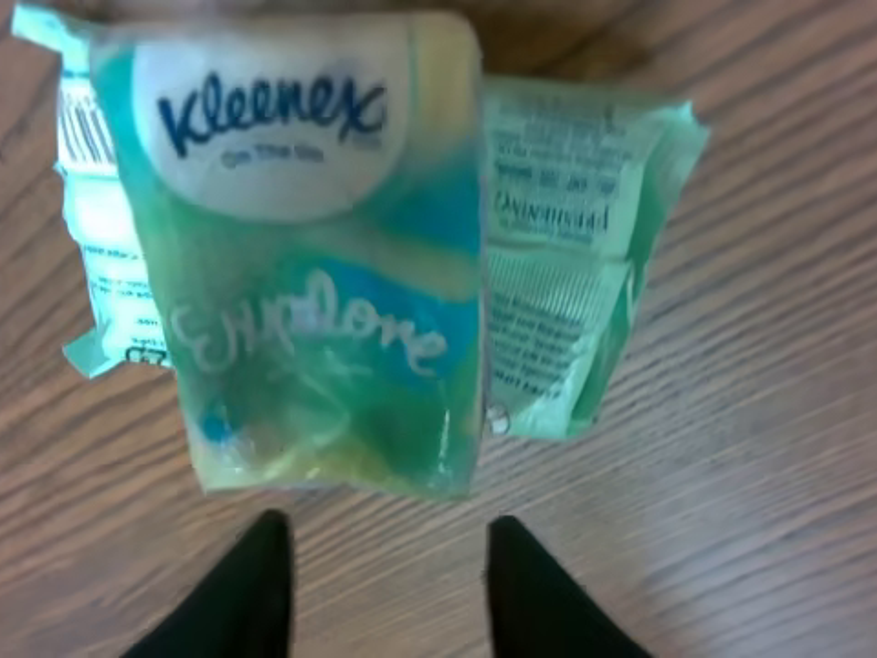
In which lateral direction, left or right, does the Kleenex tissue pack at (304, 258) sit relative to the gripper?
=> left
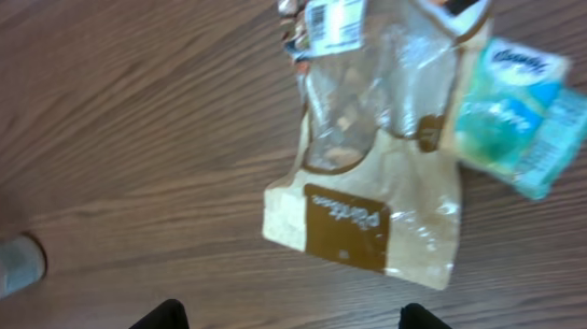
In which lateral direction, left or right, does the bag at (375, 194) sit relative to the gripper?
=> right
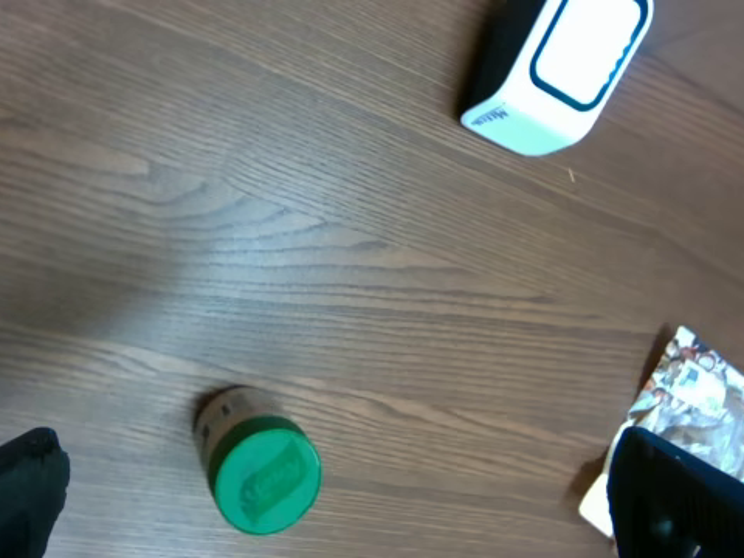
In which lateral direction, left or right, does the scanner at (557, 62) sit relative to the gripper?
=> right
